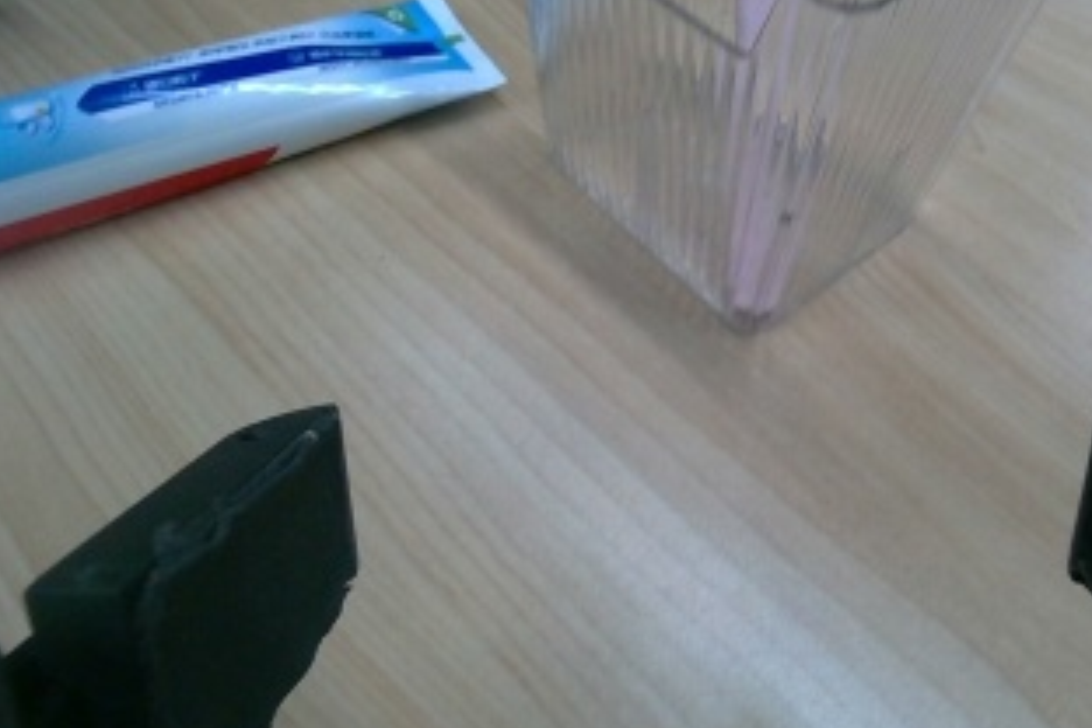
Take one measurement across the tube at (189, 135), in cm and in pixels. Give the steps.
Real span ≈ 3.8 cm
Edges: (166, 58), (205, 185)
Span in pixels = sqrt((205 - 166)^2 + (185 - 58)^2) = 133 px
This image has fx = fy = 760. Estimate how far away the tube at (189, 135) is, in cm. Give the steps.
Distance from the camera = focal length * real span / span in pixels = 760 * 3.8 / 133 = 21.7 cm
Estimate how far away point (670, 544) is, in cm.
18.8
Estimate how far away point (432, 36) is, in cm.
26.6
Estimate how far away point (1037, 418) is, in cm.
20.9
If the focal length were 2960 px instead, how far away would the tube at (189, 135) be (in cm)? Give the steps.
Distance from the camera = focal length * real span / span in pixels = 2960 * 3.8 / 133 = 84.6 cm
